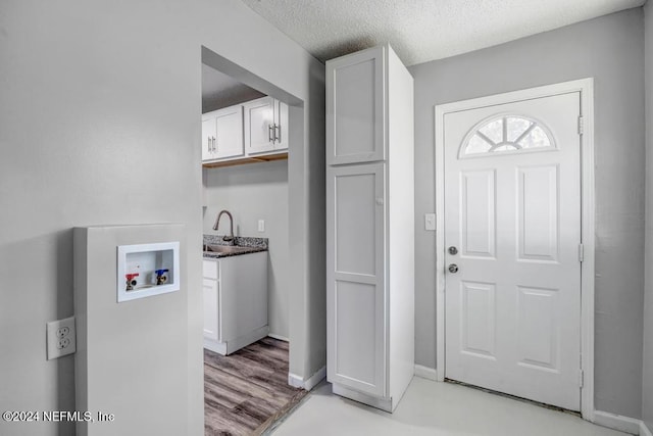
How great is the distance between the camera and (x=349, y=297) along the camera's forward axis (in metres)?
2.14

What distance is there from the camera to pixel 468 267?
91.7 inches

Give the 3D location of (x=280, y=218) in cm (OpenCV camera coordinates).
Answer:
(-49, 0, 321)

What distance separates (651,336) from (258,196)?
3188mm

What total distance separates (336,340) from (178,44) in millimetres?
1990

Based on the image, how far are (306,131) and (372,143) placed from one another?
56 centimetres

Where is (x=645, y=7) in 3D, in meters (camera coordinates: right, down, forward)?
(1.85, -1.22, 1.78)

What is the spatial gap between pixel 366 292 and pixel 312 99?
4.89 ft

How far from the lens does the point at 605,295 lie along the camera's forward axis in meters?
1.91

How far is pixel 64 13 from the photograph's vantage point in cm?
106

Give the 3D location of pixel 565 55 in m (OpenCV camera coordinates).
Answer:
(1.57, -1.06, 2.01)

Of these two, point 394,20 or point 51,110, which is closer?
point 51,110

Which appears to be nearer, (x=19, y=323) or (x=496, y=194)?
(x=19, y=323)

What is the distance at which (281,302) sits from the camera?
3244mm

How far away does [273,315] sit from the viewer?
3.28 metres

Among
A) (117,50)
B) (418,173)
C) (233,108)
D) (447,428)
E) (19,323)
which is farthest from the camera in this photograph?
(233,108)

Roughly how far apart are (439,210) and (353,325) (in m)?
1.10

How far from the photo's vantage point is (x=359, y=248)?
208 cm

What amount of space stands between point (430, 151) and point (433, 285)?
1069mm

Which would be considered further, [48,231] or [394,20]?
[394,20]

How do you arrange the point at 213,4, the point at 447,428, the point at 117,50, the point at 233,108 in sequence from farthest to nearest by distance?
the point at 233,108 → the point at 447,428 → the point at 213,4 → the point at 117,50

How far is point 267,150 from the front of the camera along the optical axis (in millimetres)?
2863

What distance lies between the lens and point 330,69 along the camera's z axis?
85.6 inches
